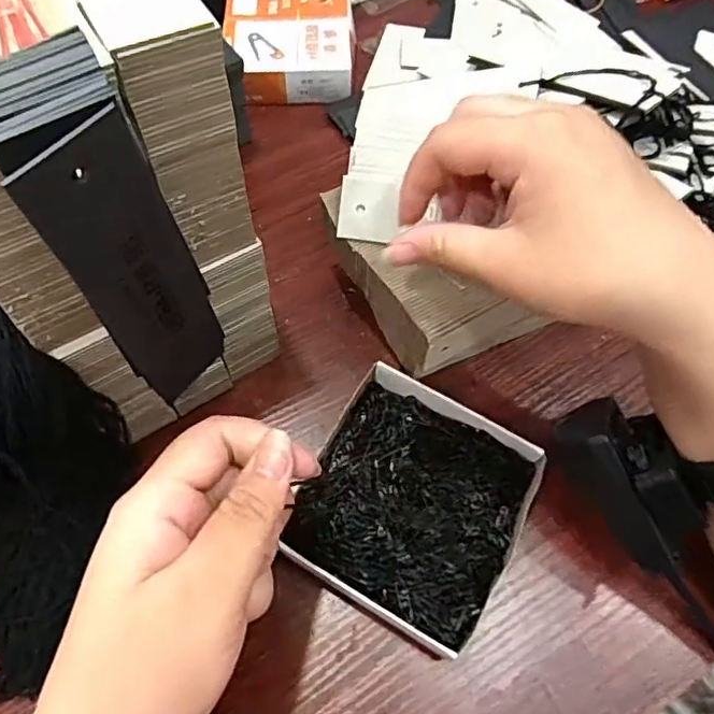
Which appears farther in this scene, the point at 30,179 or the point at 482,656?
the point at 482,656

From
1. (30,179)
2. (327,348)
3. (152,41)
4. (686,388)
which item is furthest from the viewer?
(327,348)

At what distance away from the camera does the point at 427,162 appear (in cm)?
23.5

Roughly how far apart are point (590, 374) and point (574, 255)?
6.47 inches

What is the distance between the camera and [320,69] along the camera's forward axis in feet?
1.399

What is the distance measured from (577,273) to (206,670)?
16.9 centimetres

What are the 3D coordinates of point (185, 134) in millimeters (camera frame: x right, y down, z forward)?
(-59, -76, 199)

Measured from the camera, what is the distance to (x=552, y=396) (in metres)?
0.353

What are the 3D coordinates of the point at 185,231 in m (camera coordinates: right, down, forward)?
(-0.068, -0.050, 0.234)

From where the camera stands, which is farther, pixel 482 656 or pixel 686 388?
pixel 482 656

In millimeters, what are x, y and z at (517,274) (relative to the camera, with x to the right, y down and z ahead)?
(58, -30, 220)

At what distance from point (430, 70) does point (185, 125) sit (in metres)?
0.285

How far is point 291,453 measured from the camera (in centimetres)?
22.2

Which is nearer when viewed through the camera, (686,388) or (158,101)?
(158,101)

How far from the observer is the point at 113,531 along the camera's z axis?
0.200m

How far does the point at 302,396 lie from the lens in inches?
13.71

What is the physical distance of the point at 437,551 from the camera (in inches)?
11.68

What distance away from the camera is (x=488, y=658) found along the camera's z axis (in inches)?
11.56

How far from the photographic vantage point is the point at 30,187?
0.133 metres

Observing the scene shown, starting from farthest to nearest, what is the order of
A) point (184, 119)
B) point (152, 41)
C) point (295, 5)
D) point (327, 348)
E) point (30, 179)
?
point (295, 5) > point (327, 348) > point (184, 119) > point (152, 41) > point (30, 179)

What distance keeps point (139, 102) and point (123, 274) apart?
5.5 centimetres

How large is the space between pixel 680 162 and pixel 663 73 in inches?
4.04

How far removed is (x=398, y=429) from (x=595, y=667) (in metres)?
0.137
